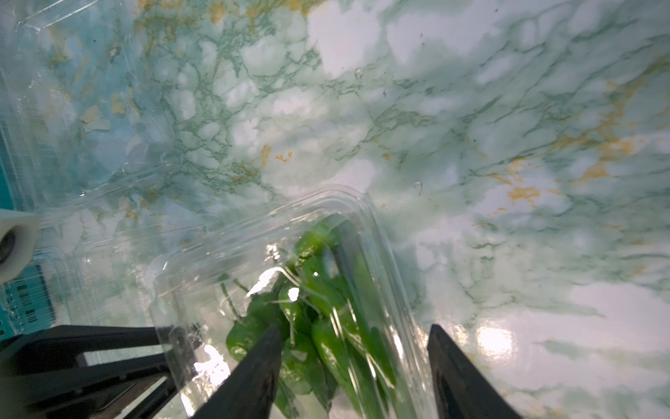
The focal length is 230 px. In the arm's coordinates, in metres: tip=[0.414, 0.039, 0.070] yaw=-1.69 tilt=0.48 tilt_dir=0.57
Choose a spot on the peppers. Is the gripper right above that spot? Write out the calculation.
Peppers: at (318, 318)
Going straight down, the gripper lands at: (375, 281)
Offset right in the picture ≈ -0.024 m
Offset up in the picture ≈ -0.010 m
Picture right, in the arm's axes = (cos(yaw), sin(yaw)) = (cos(-1.69), sin(-1.69)) = (-0.119, -0.993)
Picture up, in the arm's axes = (-sin(yaw), cos(yaw)) = (0.993, -0.119)
Move = offset right × picture right + offset up × picture up = -0.024 × (-0.119, -0.993) + (-0.010) × (0.993, -0.119) = (-0.007, 0.025) m
Target = tip + move = (0.414, 0.039) + (-0.007, 0.025) = (0.407, 0.064) m
Distance to move = √((-0.007)² + 0.025²) = 0.026 m
Lined up (within 0.02 m)? 0.026 ≥ 0.02, so no
